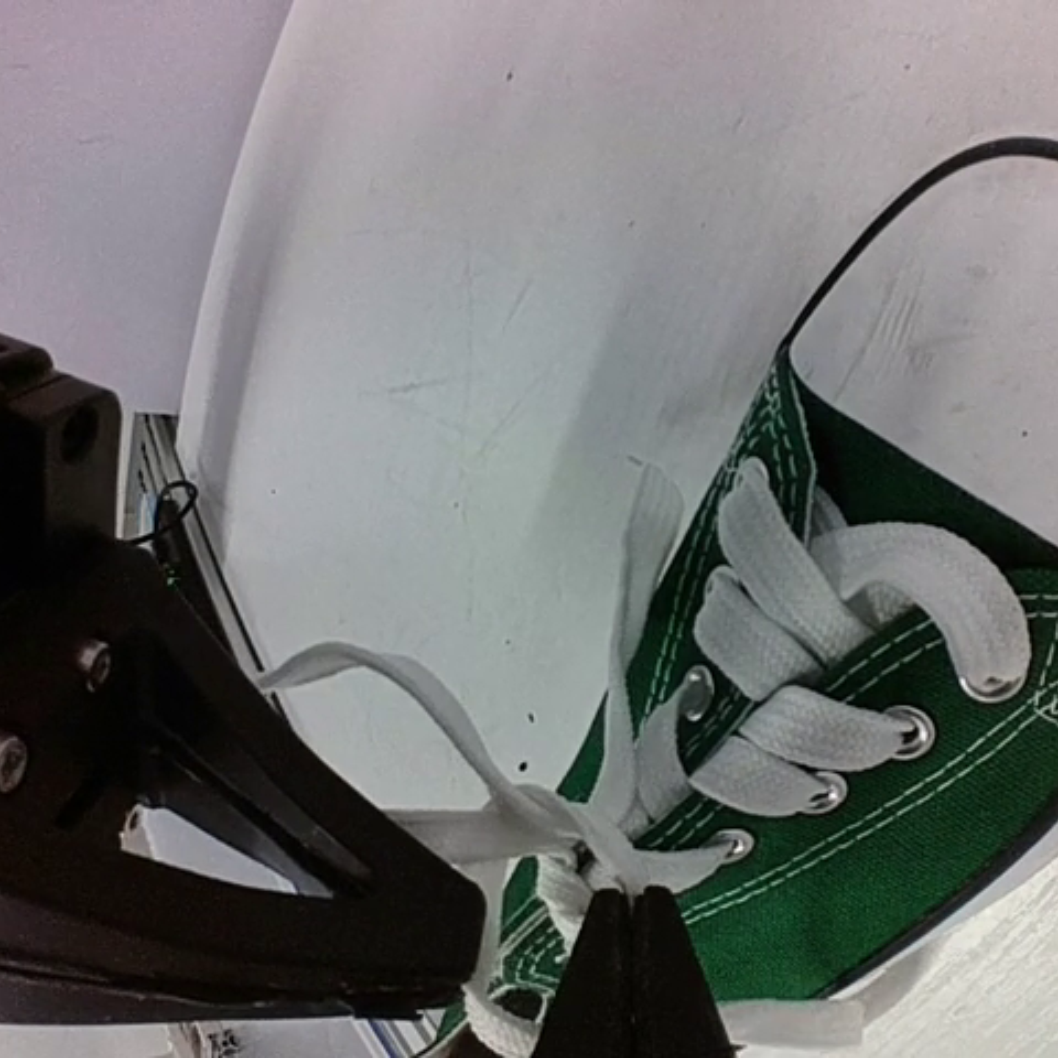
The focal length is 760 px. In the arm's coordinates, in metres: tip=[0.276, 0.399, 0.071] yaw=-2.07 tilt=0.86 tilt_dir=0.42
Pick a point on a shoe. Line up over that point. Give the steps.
Shoe: pixel (940, 611)
Where the gripper would land: (776, 843)
Gap right in the image ≈ 0.029 m
Gap up in the image ≈ 0.041 m
Image right, in the arm's axes = (cos(yaw), sin(yaw)) = (cos(-2.07), sin(-2.07)) = (-0.479, -0.878)
Image up, in the arm's axes = (-sin(yaw), cos(yaw)) = (0.878, -0.479)
Move = gap right × image right + gap up × image up = 0.029 × (-0.479, -0.878) + 0.041 × (0.878, -0.479) = (0.022, -0.045) m
New position = tip + move = (0.276, 0.399) + (0.022, -0.045) = (0.298, 0.354) m
Length of the move = √(0.022² + (-0.045)²) = 0.050 m
Already lined up (within 0.02 m)? 0.050 ≥ 0.02, so no
